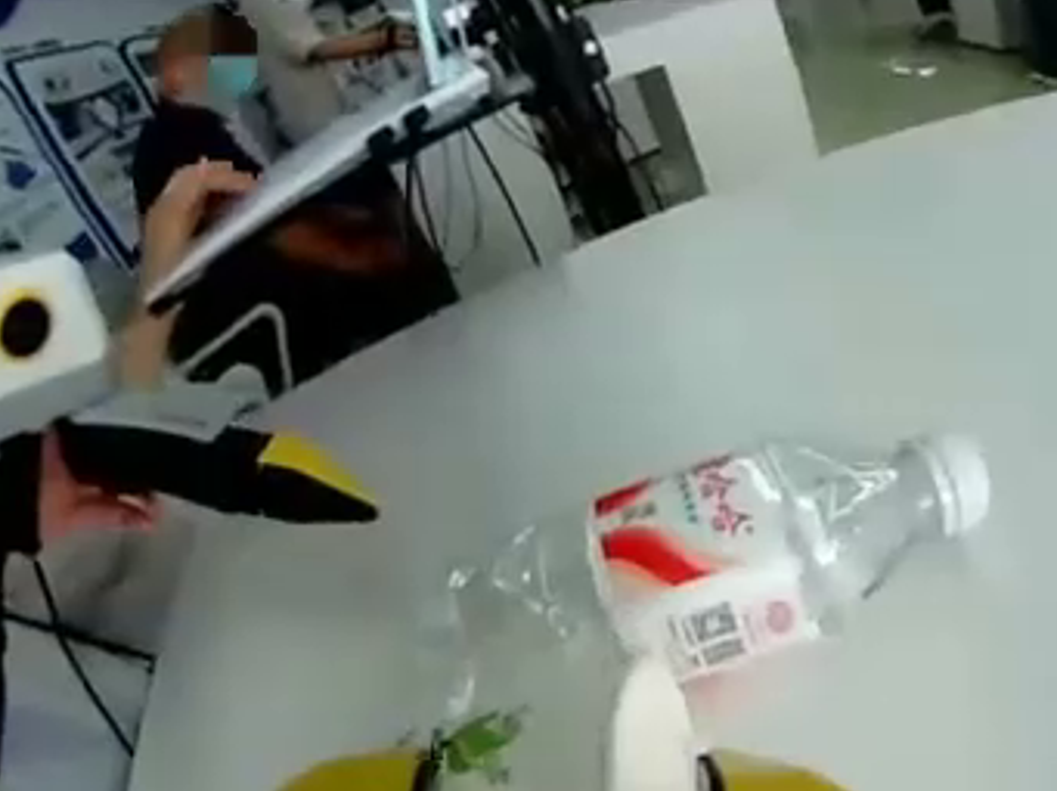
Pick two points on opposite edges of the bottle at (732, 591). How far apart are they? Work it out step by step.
True size ≈ 5.5 cm
Edge pixels: (692, 468), (755, 659)
Size in pixels = √((755 - 692)² + (659 - 468)²) = 201 px
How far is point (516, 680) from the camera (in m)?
0.16
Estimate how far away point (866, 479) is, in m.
0.17
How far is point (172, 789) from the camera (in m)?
0.24
